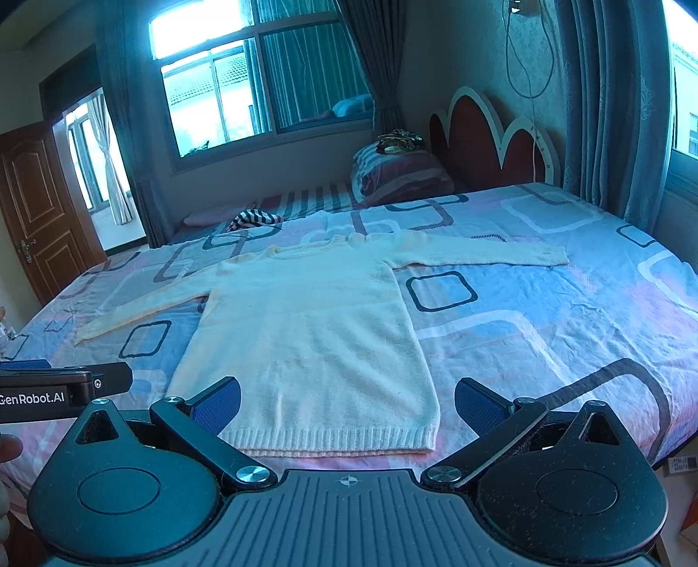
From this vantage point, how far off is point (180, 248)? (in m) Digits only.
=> 0.946
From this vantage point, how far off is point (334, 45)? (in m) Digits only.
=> 1.925
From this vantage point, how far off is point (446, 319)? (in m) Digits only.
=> 0.479
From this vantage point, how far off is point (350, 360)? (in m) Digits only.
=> 0.432
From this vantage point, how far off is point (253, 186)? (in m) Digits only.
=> 2.271
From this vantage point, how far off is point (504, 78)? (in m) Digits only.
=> 1.145
